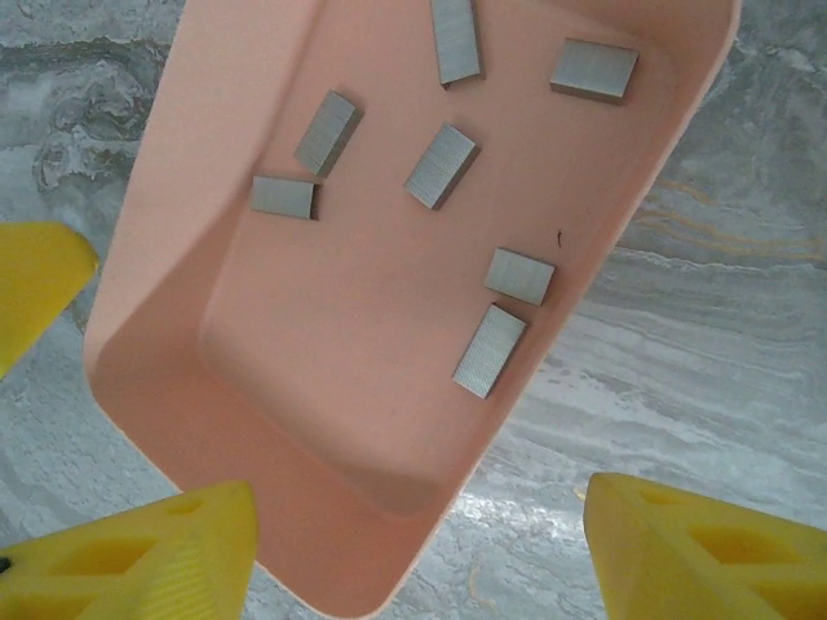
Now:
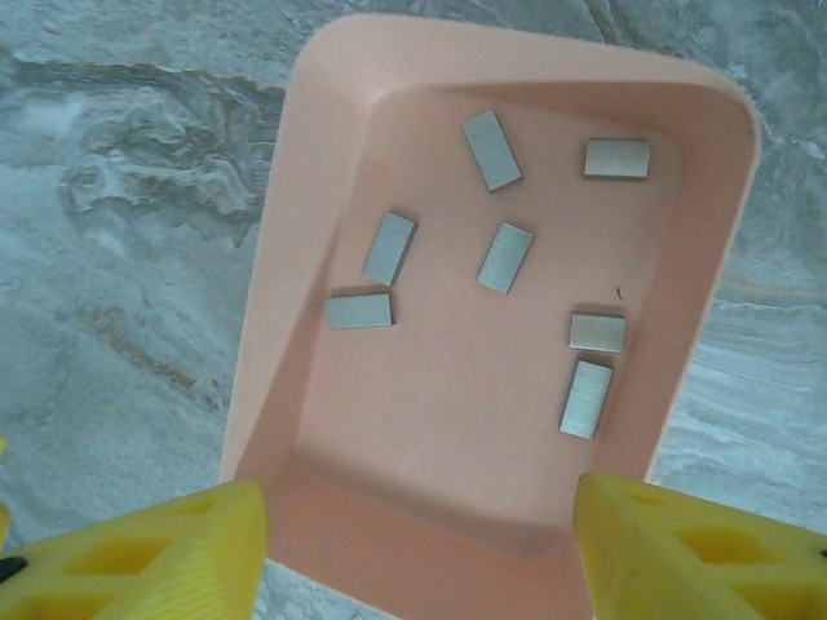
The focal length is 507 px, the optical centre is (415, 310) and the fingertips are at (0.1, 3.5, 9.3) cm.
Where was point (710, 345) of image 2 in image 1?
[668, 317]
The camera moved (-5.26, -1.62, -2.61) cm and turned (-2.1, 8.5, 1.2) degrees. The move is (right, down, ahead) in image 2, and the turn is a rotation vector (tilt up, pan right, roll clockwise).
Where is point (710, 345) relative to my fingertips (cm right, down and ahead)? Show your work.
Same point in image 1: (668, 317)
Lens distortion: small
Corrected for the turn = (668, 317) rotated by (2.1, -8.5, -1.2) degrees = (580, 294)
Shift in x = 580 − 710 = -130 px
Pixels from centre = 580 − 415 = 165 px
Depth = (focal length × move right − pixels from centre × move ahead) ÷ shift = (507 × (-5.26) − 165 × (-2.61)) ÷ (-130) = (-2666.82 − (-430.65)) ÷ (-130) = -2236.17 ÷ (-130) = 17.2 cm
Right of the camera = (x − centre x) × depth ÷ focal length = (710 − 415) × 17.2 ÷ 507 = 10.0 cm
Down from the camera = (y − centre y) × depth ÷ focal length = (345 − 310) × 17.2 ÷ 507 = 1.2 cm
Offset = (right, down, depth) − fingertips = (10.0, 1.2, 17.2) − (0.1, 3.5, 9.3) = (9.9, -2.3, 7.9) cm
Would closing now pinch that exact spot? no
